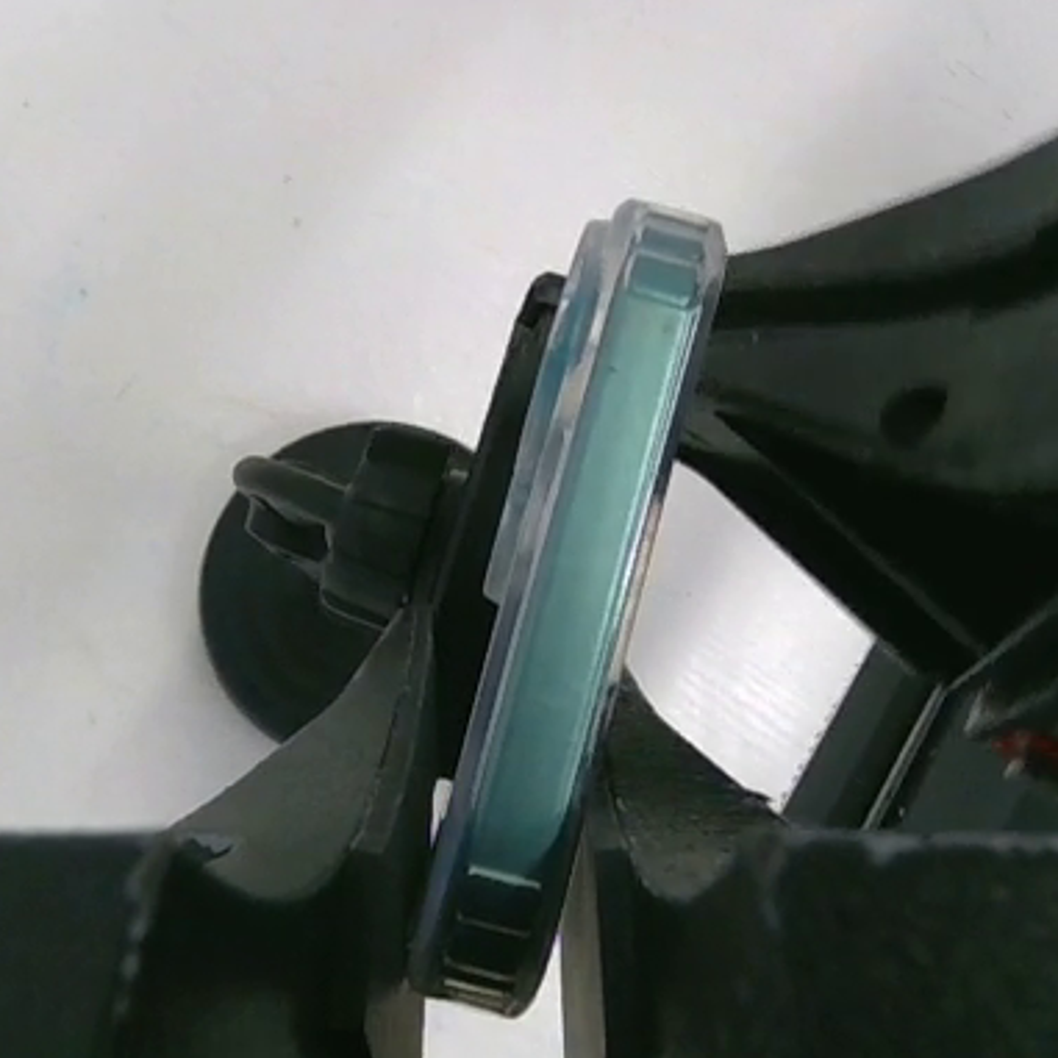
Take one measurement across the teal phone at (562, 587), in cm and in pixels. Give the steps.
Real size ≈ 7.5 cm
Opposite edges: (457, 997), (660, 210)
Size in the image = √((660 − 457)² + (997 − 210)²) = 813 px
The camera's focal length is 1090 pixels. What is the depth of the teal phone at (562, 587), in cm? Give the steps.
Distance from the camera = focal length × real size ÷ size in the image = 1090 × 7.5 ÷ 813 = 10.1 cm
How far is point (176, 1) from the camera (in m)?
0.372
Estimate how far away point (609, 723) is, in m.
0.103
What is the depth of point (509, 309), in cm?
37.6
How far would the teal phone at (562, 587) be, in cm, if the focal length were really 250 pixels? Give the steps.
Distance from the camera = focal length × real size ÷ size in the image = 250 × 7.5 ÷ 813 = 2.3 cm
